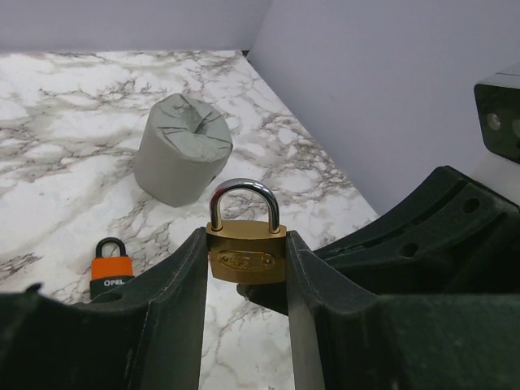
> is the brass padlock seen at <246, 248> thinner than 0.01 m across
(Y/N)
N
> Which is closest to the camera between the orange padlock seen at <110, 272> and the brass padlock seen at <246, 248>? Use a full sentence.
Of the two, the orange padlock seen at <110, 272> and the brass padlock seen at <246, 248>, the one nearest the camera is the brass padlock.
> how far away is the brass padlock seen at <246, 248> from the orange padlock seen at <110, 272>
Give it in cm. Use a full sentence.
The segment joining the orange padlock seen at <110, 272> and the brass padlock seen at <246, 248> has a length of 26.4 cm.
